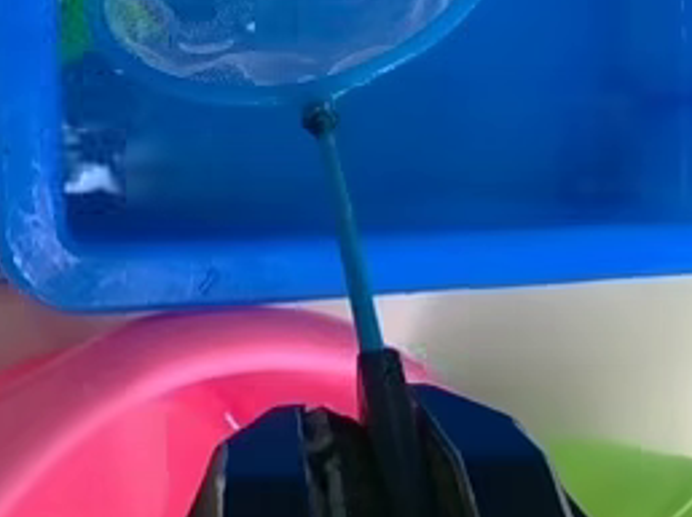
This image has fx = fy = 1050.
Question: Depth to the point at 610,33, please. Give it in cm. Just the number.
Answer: 29.5

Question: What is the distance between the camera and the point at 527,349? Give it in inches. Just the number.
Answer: 11.4

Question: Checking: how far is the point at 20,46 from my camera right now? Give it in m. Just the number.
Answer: 0.152

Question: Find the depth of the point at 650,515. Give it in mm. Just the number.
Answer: 209

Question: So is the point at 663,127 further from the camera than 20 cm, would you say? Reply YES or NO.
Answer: YES

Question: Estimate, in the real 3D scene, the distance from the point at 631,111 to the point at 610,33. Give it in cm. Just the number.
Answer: 2.2

